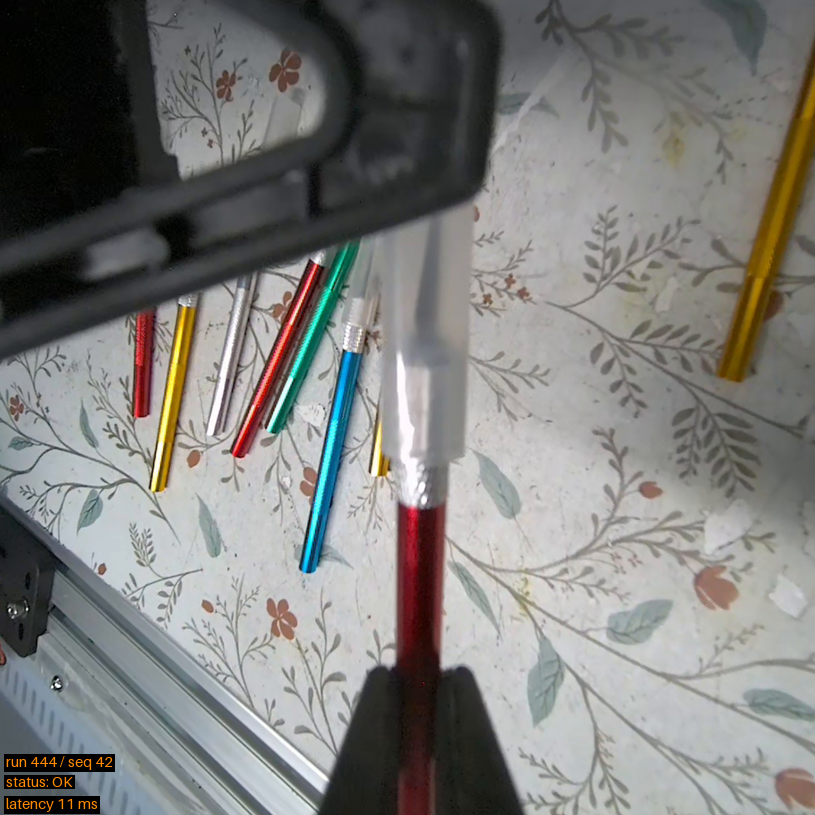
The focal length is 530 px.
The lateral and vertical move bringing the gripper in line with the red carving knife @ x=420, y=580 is 0.2 cm to the left and 3.0 cm up.
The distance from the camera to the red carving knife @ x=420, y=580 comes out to 7.8 cm.
